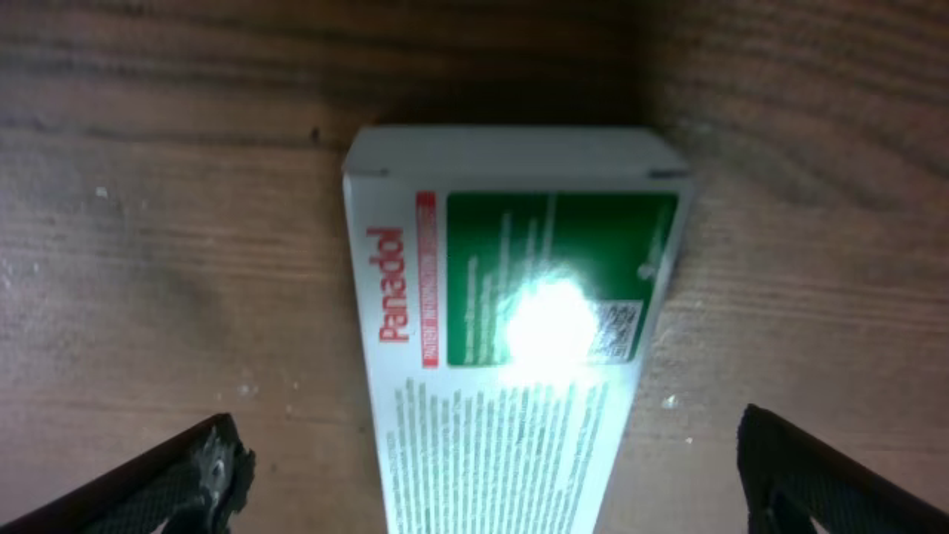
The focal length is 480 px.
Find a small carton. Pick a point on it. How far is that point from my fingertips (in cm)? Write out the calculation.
Where the fingertips would meet: at (469, 442), depth ≈ 9.5 cm
Small carton: at (515, 221), depth ≈ 7.1 cm
Ahead = object depth - fingertip depth = 7.1 - 9.5 = -2.4 cm
Right of the fingertips ≈ 0.7 cm
Down from the fingertips ≈ -4.1 cm
Total distance = sqrt(ahead^2 + right^2 + down^2) = sqrt((-2.4)^2 + 0.7^2 + (-4.1)^2) = 4.8 cm
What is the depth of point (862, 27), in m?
0.08
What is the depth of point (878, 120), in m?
0.09
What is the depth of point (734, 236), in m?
0.10
